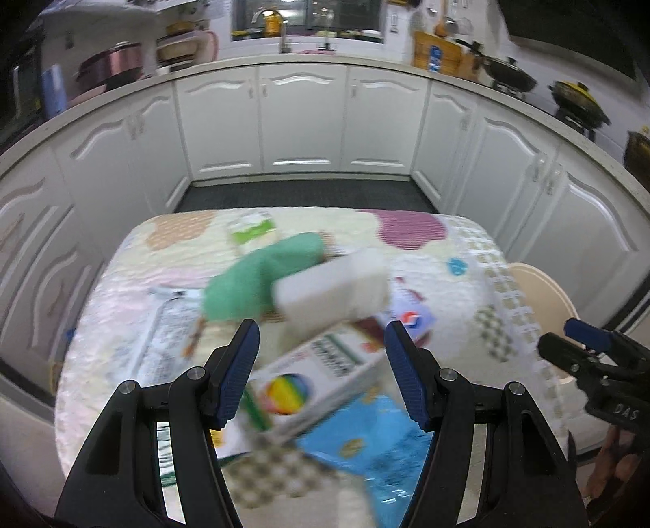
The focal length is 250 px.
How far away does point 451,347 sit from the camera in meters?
0.214

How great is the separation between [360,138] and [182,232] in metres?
1.260

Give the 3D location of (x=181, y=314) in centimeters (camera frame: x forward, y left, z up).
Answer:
(19.6, 12.5, -4.3)

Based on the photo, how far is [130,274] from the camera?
258mm

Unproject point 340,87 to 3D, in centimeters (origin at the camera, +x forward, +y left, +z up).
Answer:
(105.2, -9.7, 92.1)

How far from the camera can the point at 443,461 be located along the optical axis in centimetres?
4.1

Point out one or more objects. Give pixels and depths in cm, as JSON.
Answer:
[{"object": "white foam block", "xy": [331, 291], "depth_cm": 18.0}, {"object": "patterned tablecloth", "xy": [410, 260], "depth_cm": 29.4}, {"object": "dark floor mat", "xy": [305, 195], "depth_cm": 133.1}, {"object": "green cloth", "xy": [260, 280], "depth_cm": 21.4}, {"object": "blue packet", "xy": [366, 443], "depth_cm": 13.9}]

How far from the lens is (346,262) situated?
190mm

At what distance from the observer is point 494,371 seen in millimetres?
192

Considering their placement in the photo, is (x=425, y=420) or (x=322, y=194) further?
(x=322, y=194)

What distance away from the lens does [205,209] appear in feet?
4.003

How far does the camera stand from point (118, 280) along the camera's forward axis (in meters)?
0.249

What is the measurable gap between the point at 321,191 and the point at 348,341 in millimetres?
1274

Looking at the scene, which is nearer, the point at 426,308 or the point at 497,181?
the point at 426,308

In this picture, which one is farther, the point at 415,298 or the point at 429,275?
the point at 429,275

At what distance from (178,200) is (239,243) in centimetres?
116.9

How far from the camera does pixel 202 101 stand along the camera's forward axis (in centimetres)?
100.0

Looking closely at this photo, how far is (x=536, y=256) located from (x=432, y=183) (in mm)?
779
